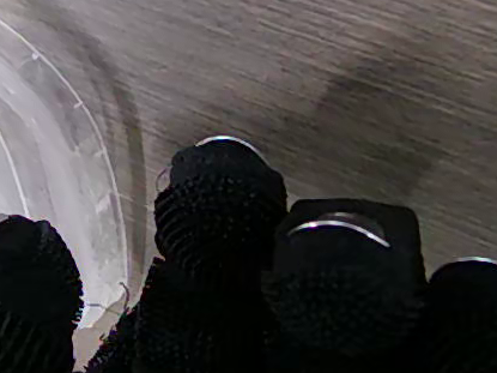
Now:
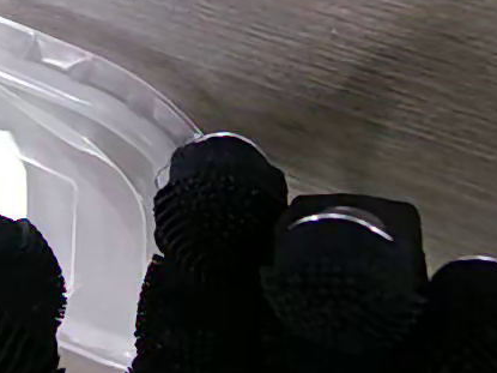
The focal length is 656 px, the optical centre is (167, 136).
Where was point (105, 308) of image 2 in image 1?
hidden
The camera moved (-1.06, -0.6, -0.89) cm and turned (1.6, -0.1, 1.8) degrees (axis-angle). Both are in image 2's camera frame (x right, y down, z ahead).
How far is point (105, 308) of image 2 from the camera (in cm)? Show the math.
In image 1: hidden, so can't triangulate
Depth ≈ 21.0 cm
